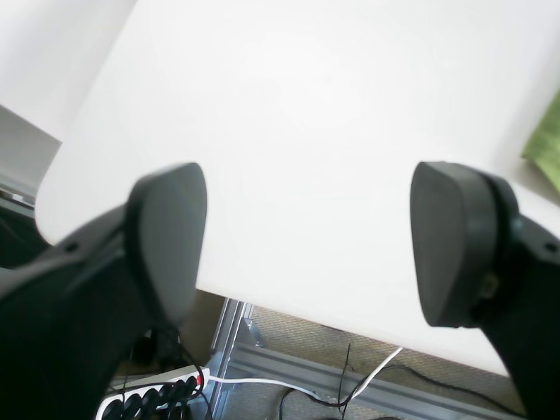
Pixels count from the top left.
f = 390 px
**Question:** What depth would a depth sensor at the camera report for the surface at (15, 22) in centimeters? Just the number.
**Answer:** 49.9

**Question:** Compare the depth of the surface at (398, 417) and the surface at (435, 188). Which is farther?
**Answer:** surface at (398, 417)

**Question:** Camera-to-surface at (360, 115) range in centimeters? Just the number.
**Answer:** 26.1

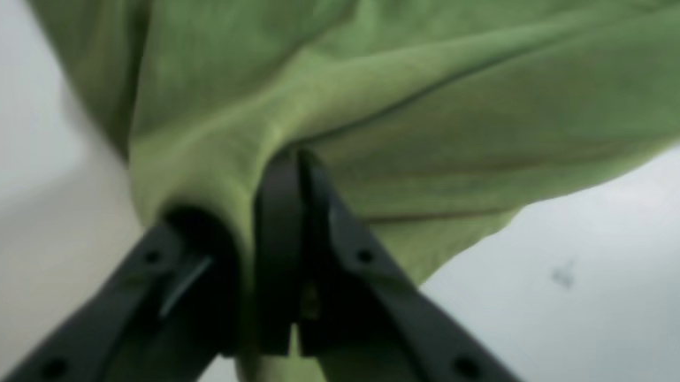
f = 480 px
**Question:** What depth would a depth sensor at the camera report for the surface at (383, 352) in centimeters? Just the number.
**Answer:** 7.5

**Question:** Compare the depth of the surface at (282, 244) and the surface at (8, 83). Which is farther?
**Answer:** surface at (8, 83)

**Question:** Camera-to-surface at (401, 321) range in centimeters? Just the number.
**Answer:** 7.2

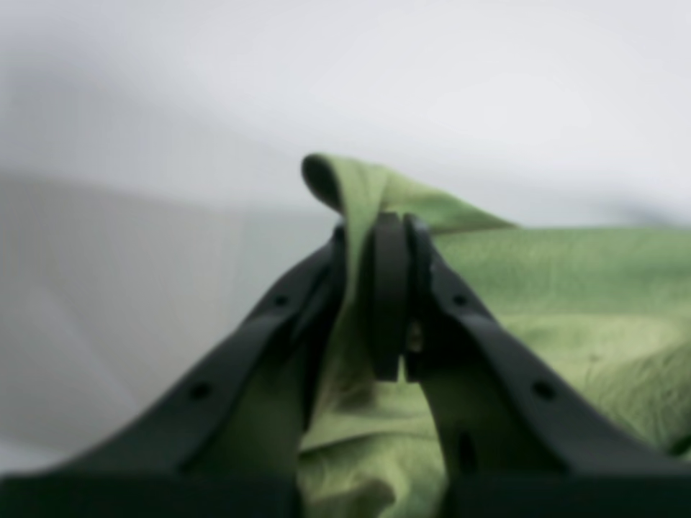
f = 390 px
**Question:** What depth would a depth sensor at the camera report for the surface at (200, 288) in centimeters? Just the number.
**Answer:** 22.8

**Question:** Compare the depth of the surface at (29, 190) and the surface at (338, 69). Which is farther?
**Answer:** surface at (338, 69)

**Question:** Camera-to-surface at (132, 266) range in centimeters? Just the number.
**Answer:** 22.0

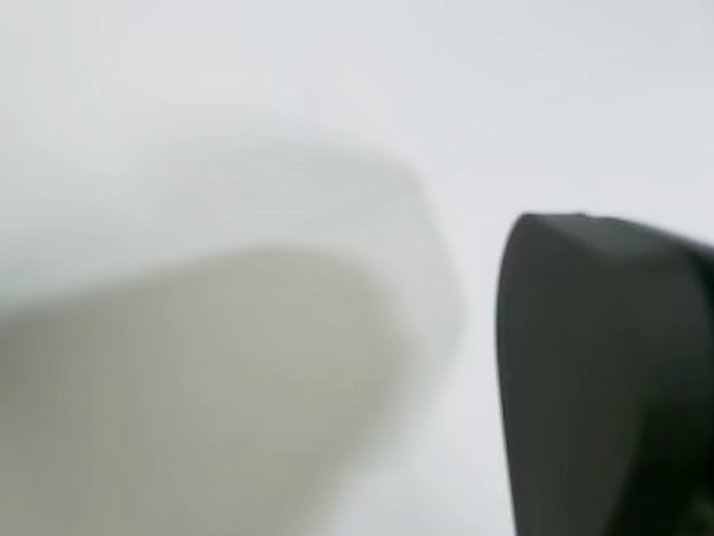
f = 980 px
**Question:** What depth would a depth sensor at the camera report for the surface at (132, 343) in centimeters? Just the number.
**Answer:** 12.6

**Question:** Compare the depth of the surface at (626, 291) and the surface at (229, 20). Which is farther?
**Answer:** surface at (229, 20)

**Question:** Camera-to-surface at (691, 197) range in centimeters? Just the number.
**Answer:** 14.2

